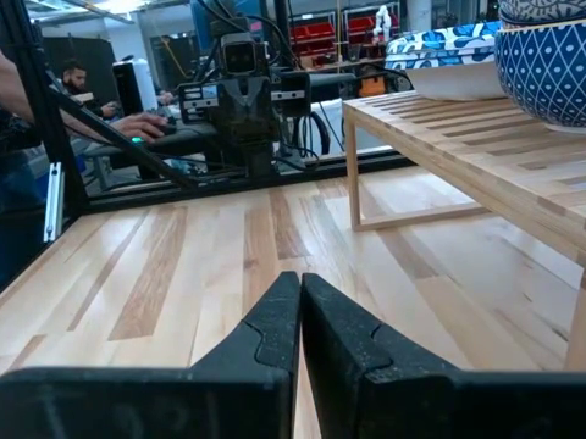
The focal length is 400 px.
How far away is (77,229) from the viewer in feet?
2.135

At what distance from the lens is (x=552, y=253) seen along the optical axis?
44.4 cm

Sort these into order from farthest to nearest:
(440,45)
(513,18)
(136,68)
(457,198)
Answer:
(136,68), (457,198), (440,45), (513,18)

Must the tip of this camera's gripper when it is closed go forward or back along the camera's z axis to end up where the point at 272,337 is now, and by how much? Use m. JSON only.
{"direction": "back", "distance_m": 0.041}

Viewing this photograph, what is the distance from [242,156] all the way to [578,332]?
678 millimetres

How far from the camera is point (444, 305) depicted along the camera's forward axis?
1.244 feet

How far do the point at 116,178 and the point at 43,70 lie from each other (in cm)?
25.0

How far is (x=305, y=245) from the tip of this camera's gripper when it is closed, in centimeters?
40.5

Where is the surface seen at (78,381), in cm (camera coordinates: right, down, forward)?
(-1.9, 1.4, 3.4)

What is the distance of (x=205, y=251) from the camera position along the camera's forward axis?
52.6 centimetres

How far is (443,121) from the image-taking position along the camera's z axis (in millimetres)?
319

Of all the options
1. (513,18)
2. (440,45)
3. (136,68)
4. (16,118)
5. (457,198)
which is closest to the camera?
(513,18)

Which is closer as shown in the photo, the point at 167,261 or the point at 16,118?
the point at 167,261

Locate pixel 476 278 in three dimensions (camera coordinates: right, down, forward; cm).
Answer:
(18.5, 6.0, 41.4)

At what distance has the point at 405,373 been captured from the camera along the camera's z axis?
5.7 centimetres

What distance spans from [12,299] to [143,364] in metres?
0.248

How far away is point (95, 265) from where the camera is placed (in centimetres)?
51.9

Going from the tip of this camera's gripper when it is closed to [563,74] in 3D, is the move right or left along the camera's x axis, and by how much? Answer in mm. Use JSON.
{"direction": "right", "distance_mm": 131}

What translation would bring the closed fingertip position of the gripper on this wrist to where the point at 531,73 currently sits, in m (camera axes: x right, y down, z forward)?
(0.124, -0.097, 0.110)

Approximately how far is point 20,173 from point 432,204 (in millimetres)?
767

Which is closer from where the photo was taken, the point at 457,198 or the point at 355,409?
the point at 355,409

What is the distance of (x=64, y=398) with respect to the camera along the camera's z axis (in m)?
0.033

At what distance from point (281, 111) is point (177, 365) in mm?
400

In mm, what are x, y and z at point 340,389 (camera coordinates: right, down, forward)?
(8, 29, 68)

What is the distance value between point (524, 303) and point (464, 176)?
0.217 m

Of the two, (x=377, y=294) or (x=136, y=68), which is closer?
(x=377, y=294)

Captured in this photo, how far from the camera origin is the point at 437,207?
22.34 inches
